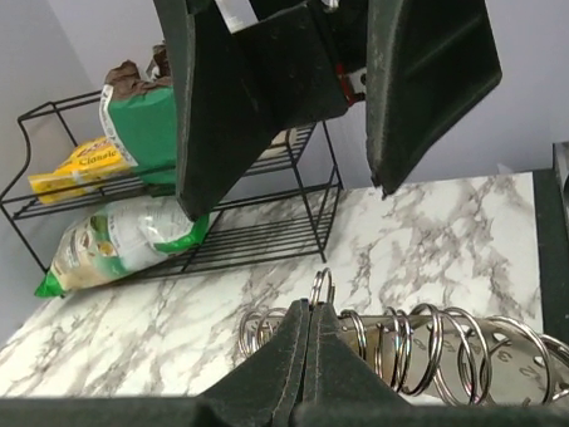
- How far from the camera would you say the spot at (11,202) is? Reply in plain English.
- The distance from the camera to the spot at (11,202) comes out to 28.8 inches.
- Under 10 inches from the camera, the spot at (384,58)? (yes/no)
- yes
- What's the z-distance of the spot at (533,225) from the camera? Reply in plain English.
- The depth of the spot at (533,225) is 22.4 inches.
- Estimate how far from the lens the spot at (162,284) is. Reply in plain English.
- The spot at (162,284) appears at a camera distance of 28.5 inches.
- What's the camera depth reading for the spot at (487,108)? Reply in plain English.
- Seen from the camera, the spot at (487,108) lies at a depth of 27.7 inches.
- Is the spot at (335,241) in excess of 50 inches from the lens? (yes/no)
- no
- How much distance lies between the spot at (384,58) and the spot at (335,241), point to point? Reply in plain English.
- Straight-line distance, the spot at (384,58) to the spot at (335,241): 21.3 inches.
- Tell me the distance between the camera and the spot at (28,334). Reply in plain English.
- The spot at (28,334) sits 28.5 inches from the camera.
